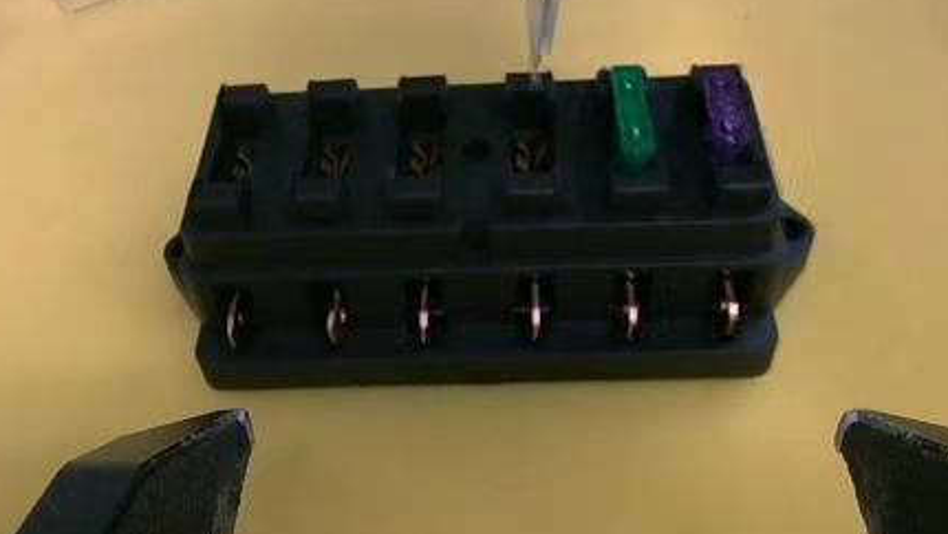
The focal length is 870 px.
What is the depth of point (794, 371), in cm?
14.4
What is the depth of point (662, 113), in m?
0.139
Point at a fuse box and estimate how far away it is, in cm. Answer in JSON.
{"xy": [488, 239], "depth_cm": 12.8}
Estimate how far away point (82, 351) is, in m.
0.154
